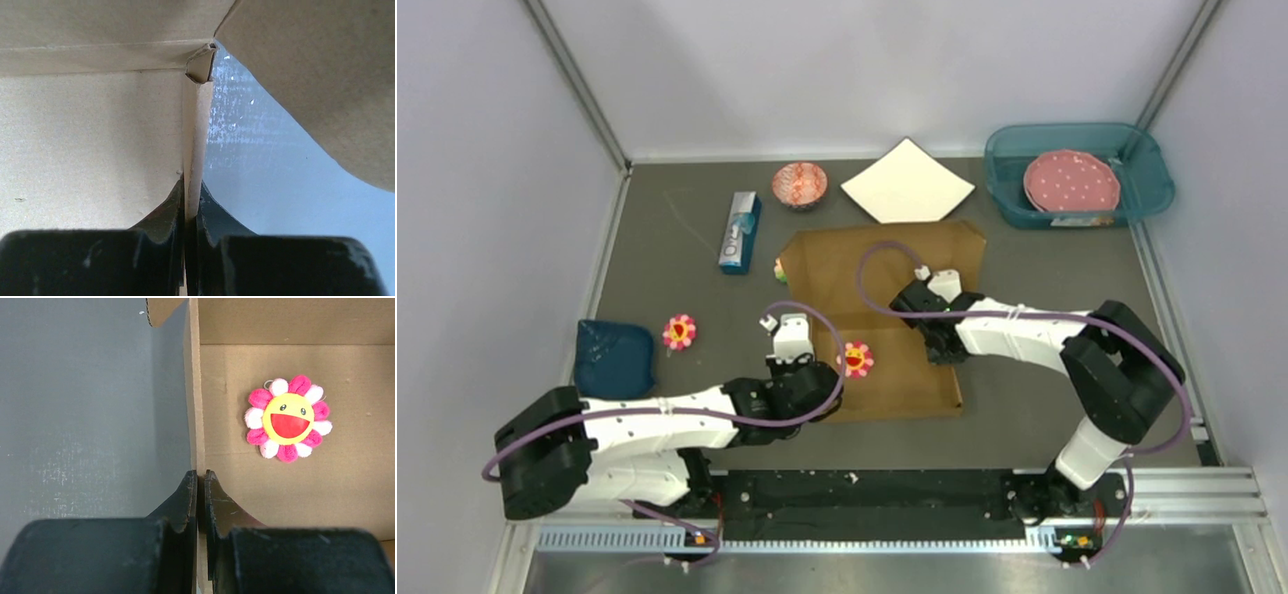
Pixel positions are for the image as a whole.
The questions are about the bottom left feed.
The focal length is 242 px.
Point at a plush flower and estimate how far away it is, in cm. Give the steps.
Pixel: (287, 418)
Endpoints: (280, 379), (294, 460)
Size in the image = √((294 − 280)² + (460 − 379)²) = 82 px
Actual size ≈ 6.7 cm
Distance = focal length × actual size / size in the image = 242 × 6.7 / 82 = 19.8 cm
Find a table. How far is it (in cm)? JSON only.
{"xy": [74, 421], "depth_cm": 18.5}
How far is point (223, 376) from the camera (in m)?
0.201
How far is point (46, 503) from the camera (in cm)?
17.9
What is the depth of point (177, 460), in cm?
19.3
